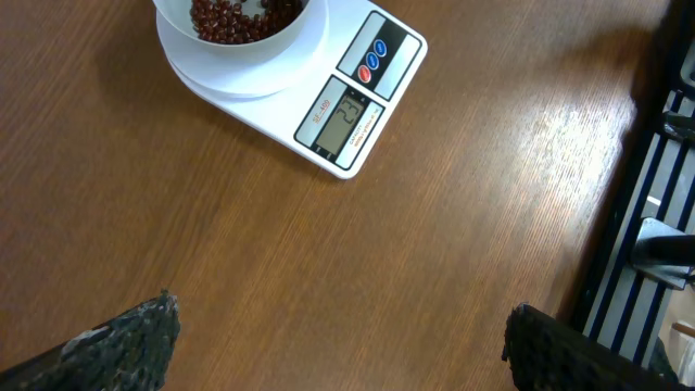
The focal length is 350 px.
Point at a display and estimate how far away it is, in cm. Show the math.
Location: (349, 112)
Edge pixels: (325, 149), (355, 100)
Apparent span = sqrt((355 - 325)^2 + (149 - 100)^2) = 57 px
True span ≈ 5.1 cm
Distance from the camera = focal length * true span / apparent span = 350 * 5.1 / 57 = 31.3 cm
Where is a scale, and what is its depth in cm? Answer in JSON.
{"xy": [317, 96], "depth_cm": 30.3}
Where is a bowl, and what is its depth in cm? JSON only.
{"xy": [258, 50], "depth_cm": 25.3}
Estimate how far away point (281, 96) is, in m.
0.299
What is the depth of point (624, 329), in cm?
29.5
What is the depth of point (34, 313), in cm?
28.7
